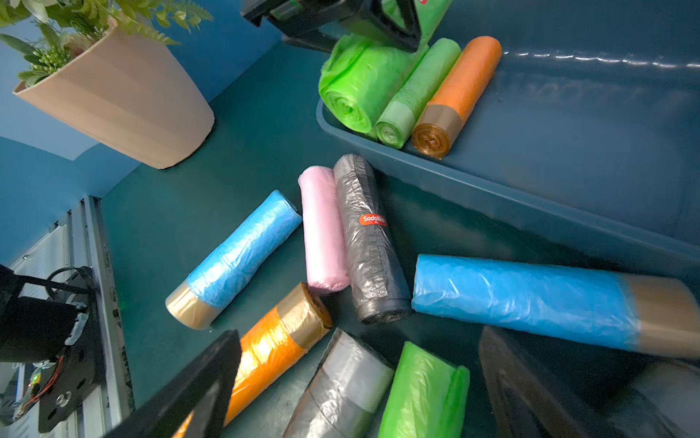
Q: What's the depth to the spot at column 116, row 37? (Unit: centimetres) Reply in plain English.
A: The range from the camera to the spot at column 116, row 37 is 32.6 cm.
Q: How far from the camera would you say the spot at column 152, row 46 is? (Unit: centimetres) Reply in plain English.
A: From the viewpoint of this photo, the spot at column 152, row 46 is 37.0 cm away.
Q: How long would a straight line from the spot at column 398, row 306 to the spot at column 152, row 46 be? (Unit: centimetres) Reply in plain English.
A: The 3D distance between the spot at column 398, row 306 and the spot at column 152, row 46 comes to 48.4 cm.
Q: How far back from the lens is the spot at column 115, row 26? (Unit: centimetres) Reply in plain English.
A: The camera sees the spot at column 115, row 26 at a depth of 32.8 cm.
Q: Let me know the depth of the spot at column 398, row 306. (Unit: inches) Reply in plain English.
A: The camera is separated from the spot at column 398, row 306 by 7.3 in.
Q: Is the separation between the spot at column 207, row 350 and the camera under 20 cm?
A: yes
